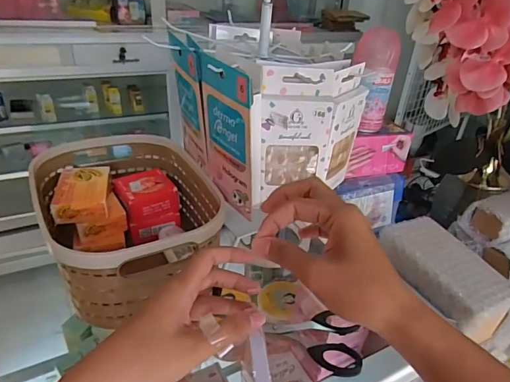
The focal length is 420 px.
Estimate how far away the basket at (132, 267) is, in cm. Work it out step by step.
Endpoints: (32, 206), (225, 206)
Actual span ≈ 20.8 cm
Apparent span = 225 - 32 = 193 px
Depth = focal length × actual span / apparent span = 420 × 20.8 / 193 = 45.3 cm
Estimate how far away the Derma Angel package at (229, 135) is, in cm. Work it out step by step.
Endpoints: (224, 62), (236, 210)
Actual span ≈ 13.8 cm
Apparent span = √((236 - 224)² + (210 - 62)²) = 148 px
Depth = focal length × actual span / apparent span = 420 × 13.8 / 148 = 39.2 cm
